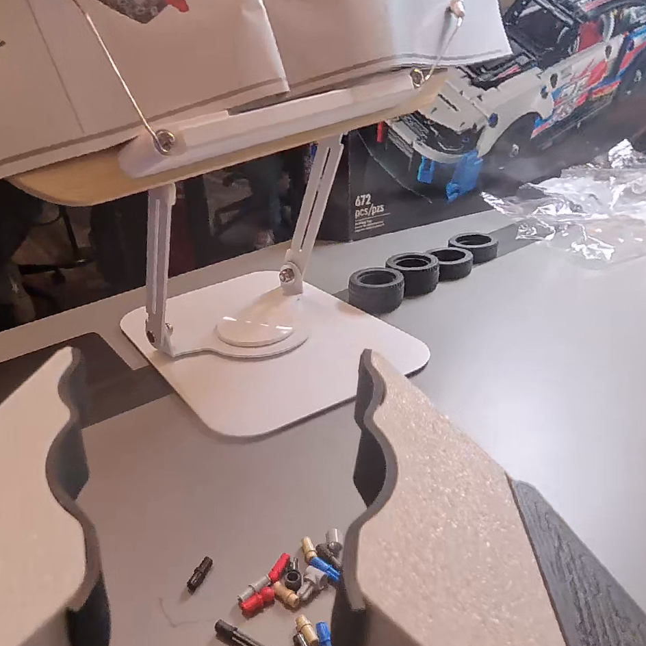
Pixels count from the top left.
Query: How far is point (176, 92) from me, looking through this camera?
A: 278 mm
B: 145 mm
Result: A
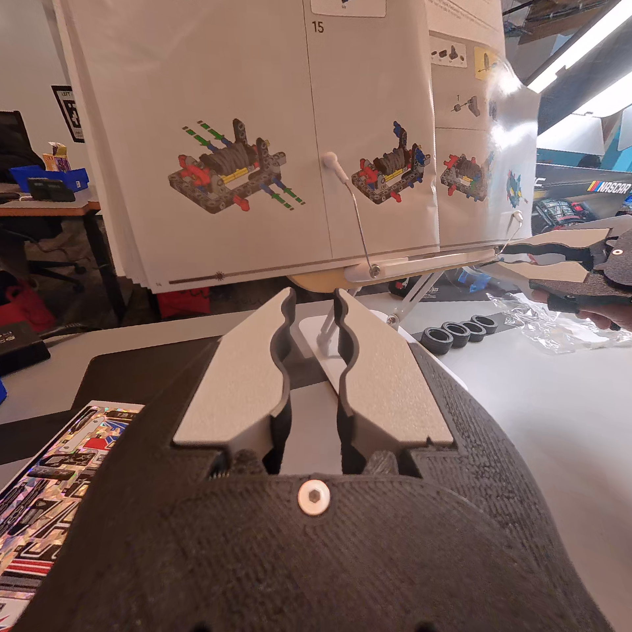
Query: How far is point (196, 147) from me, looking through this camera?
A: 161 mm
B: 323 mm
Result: A
